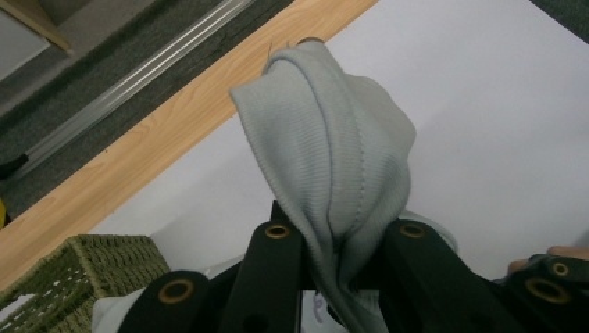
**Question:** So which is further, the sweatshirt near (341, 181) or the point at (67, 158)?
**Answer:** point at (67, 158)

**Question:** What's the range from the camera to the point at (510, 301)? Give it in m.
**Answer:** 0.060

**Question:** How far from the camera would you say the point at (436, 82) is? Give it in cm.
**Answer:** 38.1

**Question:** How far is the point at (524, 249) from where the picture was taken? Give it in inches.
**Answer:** 12.9

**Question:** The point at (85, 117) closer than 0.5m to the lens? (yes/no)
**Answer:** No.

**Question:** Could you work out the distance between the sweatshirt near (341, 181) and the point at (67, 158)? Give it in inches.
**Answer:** 53.3

